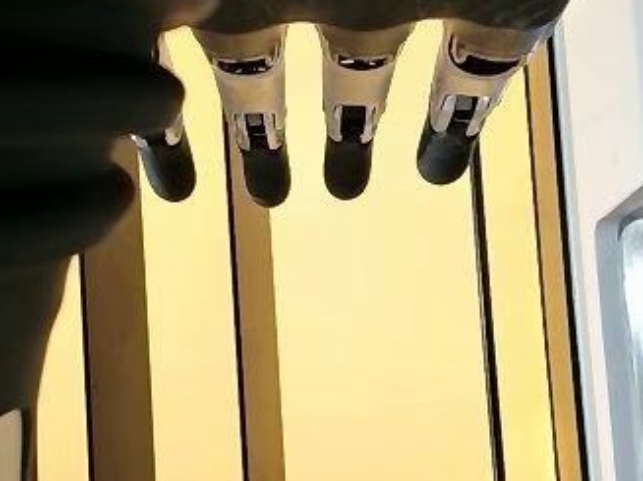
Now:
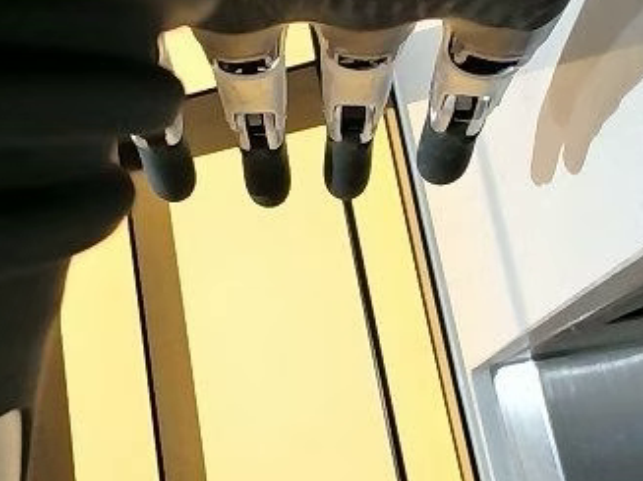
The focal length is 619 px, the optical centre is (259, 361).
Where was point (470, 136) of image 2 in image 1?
on the gripper
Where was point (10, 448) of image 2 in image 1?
on the gripper
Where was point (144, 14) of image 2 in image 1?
on the gripper
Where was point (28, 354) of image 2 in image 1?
on the gripper
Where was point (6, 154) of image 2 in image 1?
on the gripper
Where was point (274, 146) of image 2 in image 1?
on the gripper
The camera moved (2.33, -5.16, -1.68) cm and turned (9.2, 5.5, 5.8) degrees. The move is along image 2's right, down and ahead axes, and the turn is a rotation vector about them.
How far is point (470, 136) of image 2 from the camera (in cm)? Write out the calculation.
Same point in image 1: it moves with the camera, so can't triangulate
Depth ≈ 13.9 cm
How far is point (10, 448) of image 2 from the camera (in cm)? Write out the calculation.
Same point in image 1: it moves with the camera, so can't triangulate
Depth ≈ 6.9 cm
